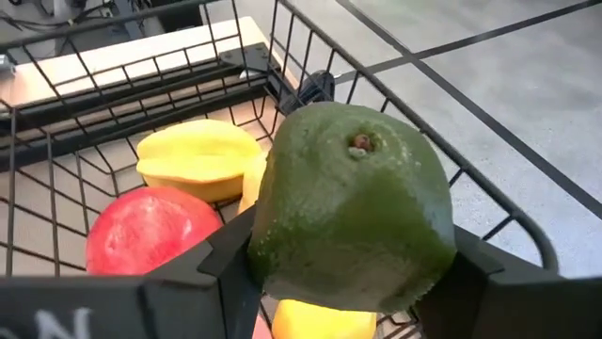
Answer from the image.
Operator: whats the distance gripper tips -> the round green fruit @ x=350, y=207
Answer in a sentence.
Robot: From the end effector fingertips to the round green fruit @ x=350, y=207 it is 45 mm.
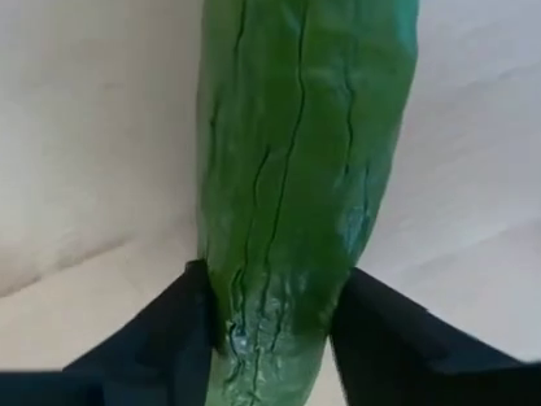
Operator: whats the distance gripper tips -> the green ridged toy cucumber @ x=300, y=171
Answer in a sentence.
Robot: From the end effector fingertips to the green ridged toy cucumber @ x=300, y=171 it is 45 mm.
